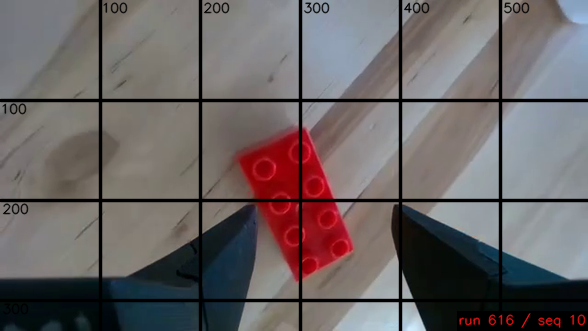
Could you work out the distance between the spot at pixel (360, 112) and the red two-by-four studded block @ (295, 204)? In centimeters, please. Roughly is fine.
roughly 6 centimetres
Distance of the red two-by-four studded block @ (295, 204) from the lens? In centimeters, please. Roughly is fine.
roughly 13 centimetres
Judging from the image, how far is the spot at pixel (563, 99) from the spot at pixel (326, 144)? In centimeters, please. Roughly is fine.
roughly 17 centimetres
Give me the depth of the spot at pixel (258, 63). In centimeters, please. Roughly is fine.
roughly 14 centimetres
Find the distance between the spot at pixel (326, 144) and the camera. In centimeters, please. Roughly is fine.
roughly 15 centimetres
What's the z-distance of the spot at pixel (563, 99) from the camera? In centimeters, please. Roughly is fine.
roughly 19 centimetres
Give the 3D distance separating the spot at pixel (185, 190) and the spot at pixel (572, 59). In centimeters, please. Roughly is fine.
roughly 25 centimetres
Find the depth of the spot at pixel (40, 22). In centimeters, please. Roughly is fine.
roughly 11 centimetres
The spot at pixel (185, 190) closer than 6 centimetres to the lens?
no
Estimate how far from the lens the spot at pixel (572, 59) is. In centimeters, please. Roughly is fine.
roughly 19 centimetres
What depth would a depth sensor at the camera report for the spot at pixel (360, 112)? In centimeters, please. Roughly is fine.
roughly 15 centimetres
